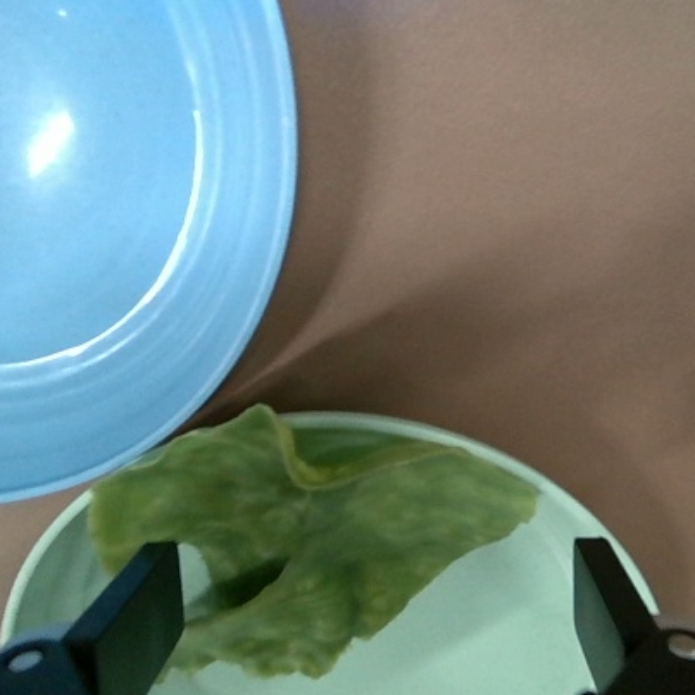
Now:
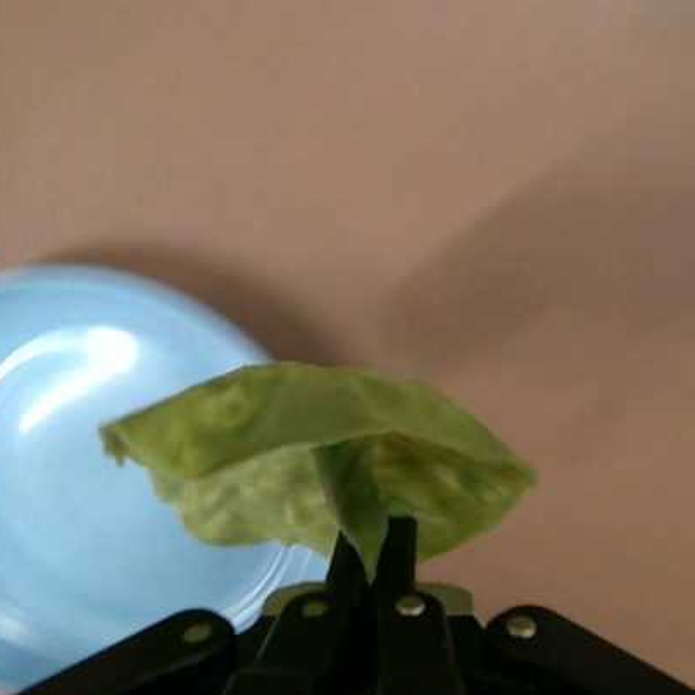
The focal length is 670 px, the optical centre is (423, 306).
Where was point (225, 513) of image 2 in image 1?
moved
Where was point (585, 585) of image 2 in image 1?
out of view
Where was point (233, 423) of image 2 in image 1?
moved
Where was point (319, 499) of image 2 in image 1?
moved
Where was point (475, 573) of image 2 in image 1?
[528, 273]
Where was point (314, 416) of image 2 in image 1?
moved
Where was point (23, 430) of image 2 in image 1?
out of view
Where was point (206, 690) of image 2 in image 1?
on the gripper
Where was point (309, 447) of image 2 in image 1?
moved
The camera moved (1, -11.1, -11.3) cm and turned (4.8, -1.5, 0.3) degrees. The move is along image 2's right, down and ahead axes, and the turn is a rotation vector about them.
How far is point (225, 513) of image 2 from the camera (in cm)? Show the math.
In image 1: it moved, so can't triangulate
Estimated depth ≈ 14.9 cm
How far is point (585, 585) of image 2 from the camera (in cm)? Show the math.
In image 1: out of view, so can't triangulate
Estimated depth ≈ 29.1 cm
